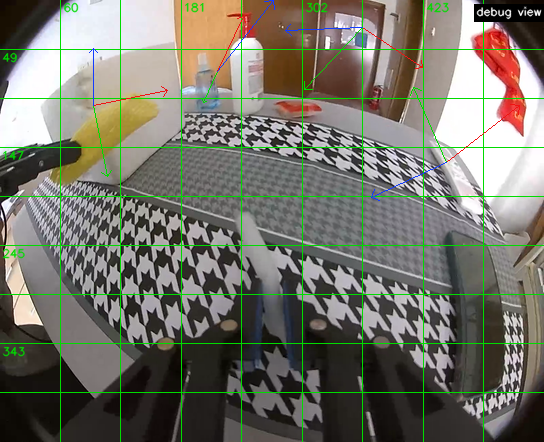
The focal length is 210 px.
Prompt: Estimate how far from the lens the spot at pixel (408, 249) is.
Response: 14.8 cm

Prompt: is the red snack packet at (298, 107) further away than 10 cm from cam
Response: Yes

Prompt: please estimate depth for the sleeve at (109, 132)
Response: 9.6 cm

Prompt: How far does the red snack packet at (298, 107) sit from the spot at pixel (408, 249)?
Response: 26.3 cm

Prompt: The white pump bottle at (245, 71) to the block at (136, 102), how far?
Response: 23.2 cm

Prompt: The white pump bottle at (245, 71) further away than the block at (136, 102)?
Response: Yes

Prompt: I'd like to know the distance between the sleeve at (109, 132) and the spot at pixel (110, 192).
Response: 12.7 cm

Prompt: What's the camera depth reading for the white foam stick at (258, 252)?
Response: 13.5 cm

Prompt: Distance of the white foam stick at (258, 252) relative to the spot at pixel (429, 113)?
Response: 150.3 cm

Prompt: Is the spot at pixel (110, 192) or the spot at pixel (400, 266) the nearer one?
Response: The spot at pixel (400, 266)

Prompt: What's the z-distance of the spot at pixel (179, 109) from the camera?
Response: 25.2 cm

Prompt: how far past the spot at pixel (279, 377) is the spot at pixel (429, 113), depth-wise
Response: 80.5 cm

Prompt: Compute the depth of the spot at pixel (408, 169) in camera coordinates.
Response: 22.6 cm

